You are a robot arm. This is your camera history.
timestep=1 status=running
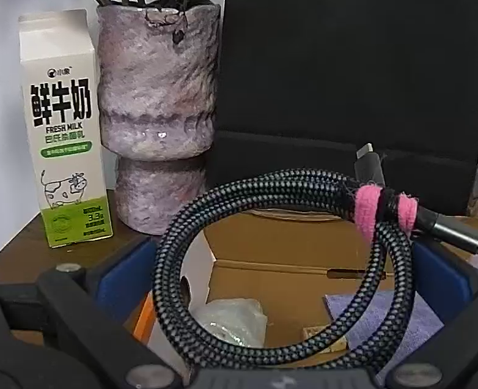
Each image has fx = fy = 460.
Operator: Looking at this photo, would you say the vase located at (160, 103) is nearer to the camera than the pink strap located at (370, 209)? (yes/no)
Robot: No.
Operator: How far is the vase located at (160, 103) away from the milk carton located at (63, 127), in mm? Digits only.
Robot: 97
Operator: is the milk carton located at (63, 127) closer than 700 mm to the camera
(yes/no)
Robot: Yes.
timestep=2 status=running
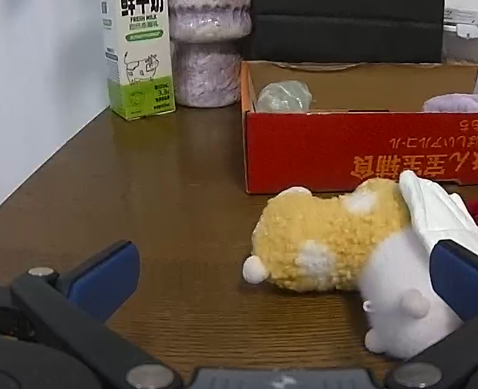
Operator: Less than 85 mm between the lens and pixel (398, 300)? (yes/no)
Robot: No.
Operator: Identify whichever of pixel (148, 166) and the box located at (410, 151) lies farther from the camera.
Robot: pixel (148, 166)
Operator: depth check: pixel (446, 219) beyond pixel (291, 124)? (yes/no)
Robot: No.
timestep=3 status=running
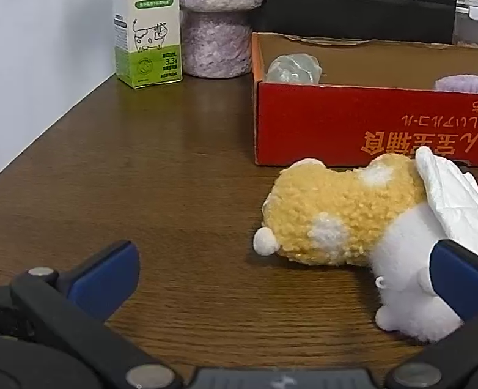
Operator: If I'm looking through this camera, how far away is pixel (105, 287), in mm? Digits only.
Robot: 123
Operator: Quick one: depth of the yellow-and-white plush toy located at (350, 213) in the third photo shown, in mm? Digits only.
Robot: 235
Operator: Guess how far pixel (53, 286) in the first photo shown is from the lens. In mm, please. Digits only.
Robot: 93
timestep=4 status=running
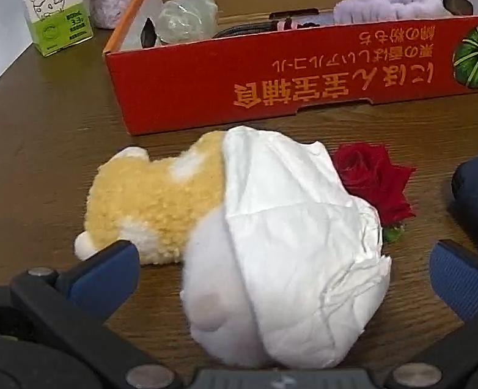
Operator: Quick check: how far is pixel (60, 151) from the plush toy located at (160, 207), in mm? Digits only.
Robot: 177
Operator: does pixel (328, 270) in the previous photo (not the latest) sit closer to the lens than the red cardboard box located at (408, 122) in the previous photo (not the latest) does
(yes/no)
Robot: Yes.
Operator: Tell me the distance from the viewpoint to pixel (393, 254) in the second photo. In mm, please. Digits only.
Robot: 218
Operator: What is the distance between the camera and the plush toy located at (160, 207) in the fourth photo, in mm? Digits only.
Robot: 217
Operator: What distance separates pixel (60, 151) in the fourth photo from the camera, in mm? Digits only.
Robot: 352
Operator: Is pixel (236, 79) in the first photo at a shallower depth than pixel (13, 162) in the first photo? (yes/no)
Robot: Yes.
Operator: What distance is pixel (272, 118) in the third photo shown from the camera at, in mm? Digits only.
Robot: 350
